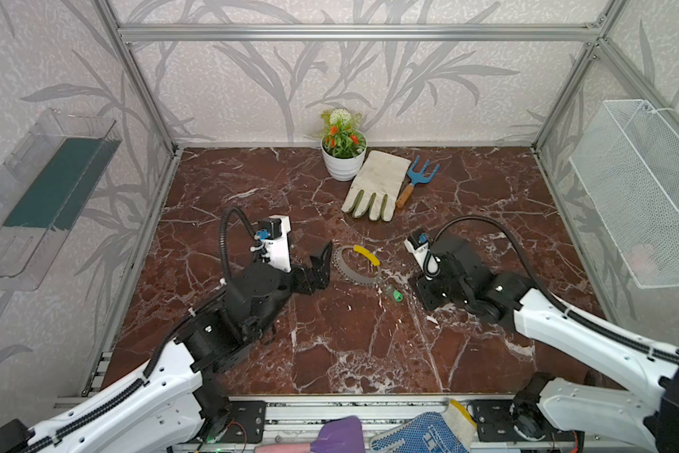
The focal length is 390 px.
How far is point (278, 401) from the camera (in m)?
0.784
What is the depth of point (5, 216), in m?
0.664
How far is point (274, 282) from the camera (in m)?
0.545
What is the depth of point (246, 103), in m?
1.165
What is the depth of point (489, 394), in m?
0.789
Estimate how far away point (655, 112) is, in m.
0.791
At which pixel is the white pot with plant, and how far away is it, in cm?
(344, 145), 103.4 cm
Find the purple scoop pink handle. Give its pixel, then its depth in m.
(340, 442), 0.723 m
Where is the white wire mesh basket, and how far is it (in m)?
(663, 230), 0.790 m
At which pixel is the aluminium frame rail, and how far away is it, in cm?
(566, 33), 97.9 cm
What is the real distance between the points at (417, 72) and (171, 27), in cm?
65.7
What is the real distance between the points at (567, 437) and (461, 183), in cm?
63.9
